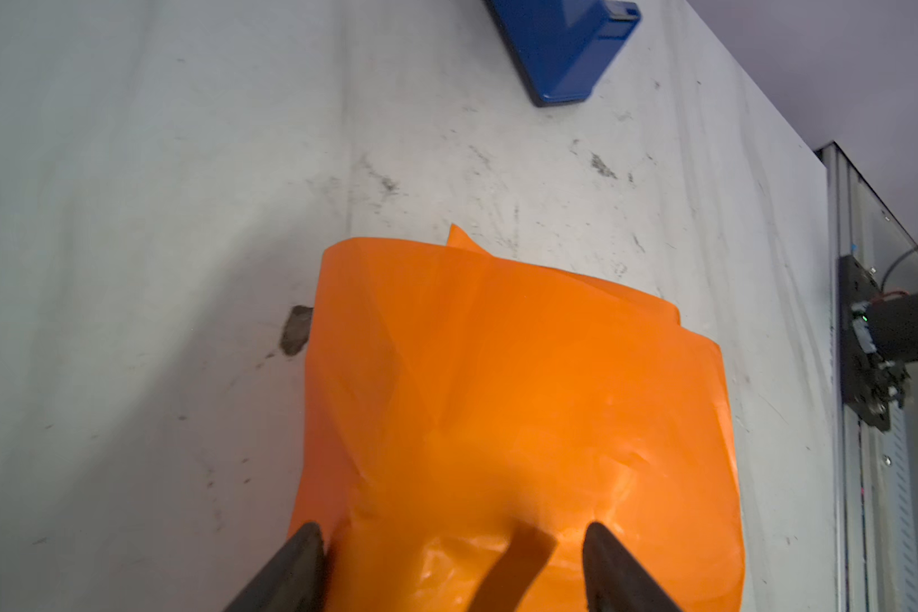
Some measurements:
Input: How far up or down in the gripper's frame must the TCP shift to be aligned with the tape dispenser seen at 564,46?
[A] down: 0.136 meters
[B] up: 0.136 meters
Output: [B]
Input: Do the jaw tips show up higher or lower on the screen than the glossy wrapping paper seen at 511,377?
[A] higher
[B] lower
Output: [B]
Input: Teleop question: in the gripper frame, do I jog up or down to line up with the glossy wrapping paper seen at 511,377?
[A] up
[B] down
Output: [A]
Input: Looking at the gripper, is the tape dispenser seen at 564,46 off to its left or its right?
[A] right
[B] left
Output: [A]
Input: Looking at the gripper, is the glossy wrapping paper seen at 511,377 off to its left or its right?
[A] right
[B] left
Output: [A]
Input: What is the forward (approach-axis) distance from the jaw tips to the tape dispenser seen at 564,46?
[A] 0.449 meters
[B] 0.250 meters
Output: [B]
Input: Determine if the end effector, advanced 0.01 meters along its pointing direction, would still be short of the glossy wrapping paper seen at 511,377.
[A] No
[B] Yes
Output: [B]
